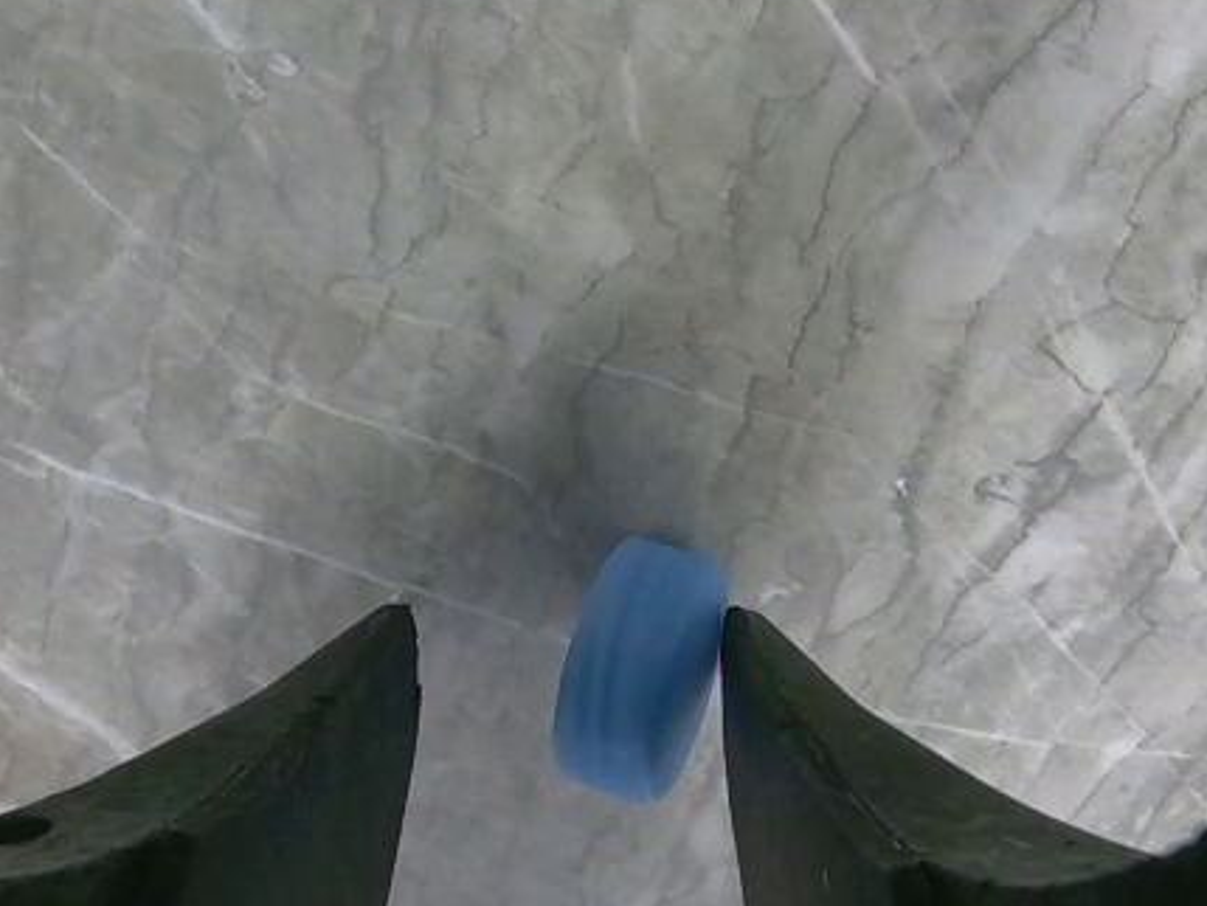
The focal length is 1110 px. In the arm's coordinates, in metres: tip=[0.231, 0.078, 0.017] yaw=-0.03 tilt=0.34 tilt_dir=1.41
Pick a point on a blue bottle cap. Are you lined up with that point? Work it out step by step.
Blue bottle cap: pixel (640, 668)
Spot straight below the gripper: (564, 634)
Gap right in the image ≈ 0.010 m
Gap up in the image ≈ 0.003 m
Image right, in the arm's axes = (cos(yaw), sin(yaw)) = (cos(-0.03), sin(-0.03)) = (1.000, -0.030)
Image up, in the arm's axes = (-sin(yaw), cos(yaw)) = (0.030, 1.000)
Move = gap right × image right + gap up × image up = 0.010 × (1.000, -0.030) + 0.003 × (0.030, 1.000) = (0.010, 0.003) m
Target = tip + move = (0.231, 0.078) + (0.010, 0.003) = (0.241, 0.081) m
Distance to move = √(0.010² + 0.003²) = 0.010 m
Lined up (within 0.02 m)? 0.010 < 0.02, so yes
